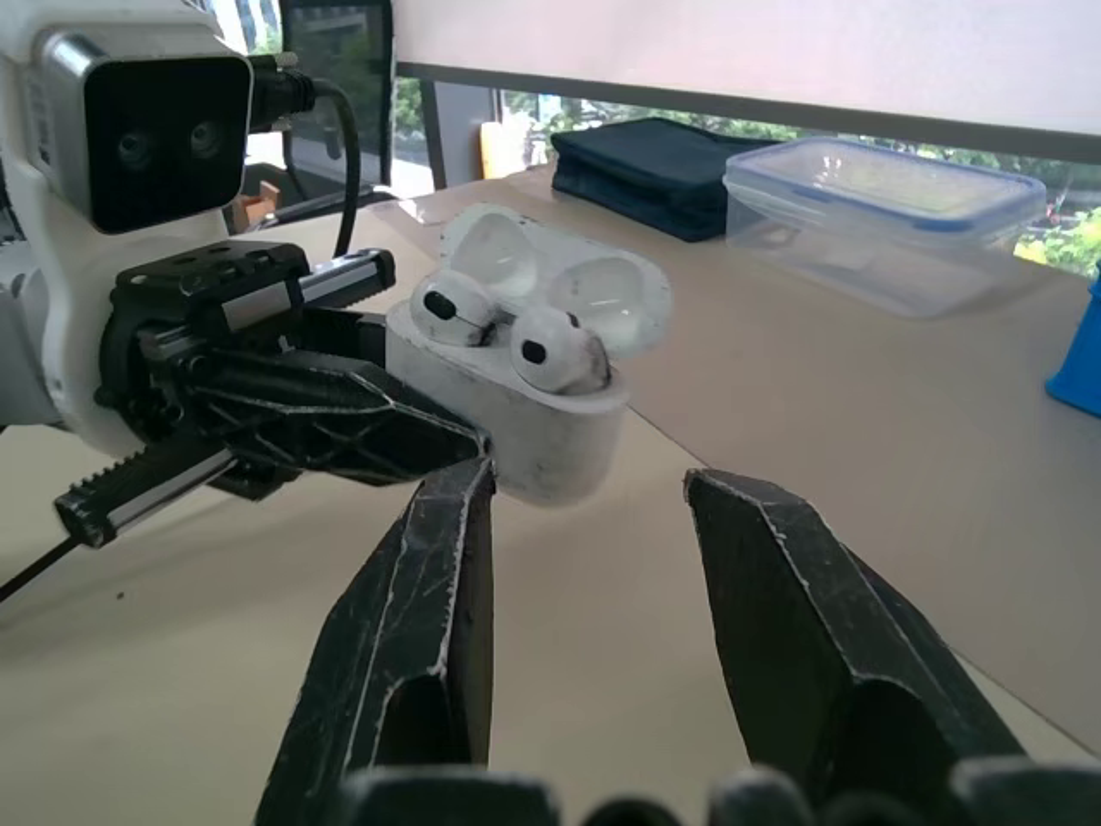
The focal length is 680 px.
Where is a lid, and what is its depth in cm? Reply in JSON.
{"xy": [922, 193], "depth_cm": 47.5}
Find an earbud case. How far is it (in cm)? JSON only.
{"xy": [553, 443], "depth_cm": 12.3}
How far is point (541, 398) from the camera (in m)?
0.121
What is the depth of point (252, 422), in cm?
14.6
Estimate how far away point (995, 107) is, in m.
0.696
